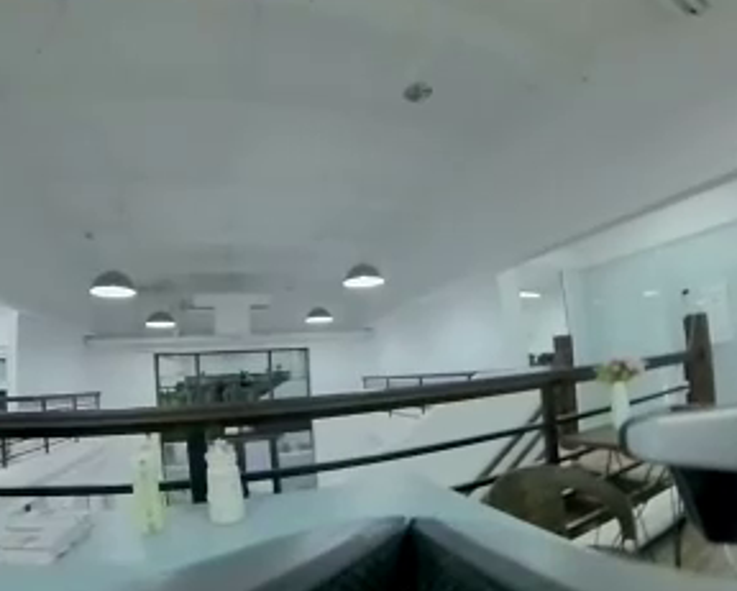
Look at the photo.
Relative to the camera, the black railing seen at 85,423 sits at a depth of 98.6 centimeters.
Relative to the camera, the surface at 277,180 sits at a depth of 502.4 centimeters.
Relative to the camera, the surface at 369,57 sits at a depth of 316.1 centimeters.
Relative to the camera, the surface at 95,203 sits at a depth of 474.0 centimeters.
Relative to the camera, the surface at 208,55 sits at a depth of 293.7 centimeters.
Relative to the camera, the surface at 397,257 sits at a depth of 709.3 centimeters.
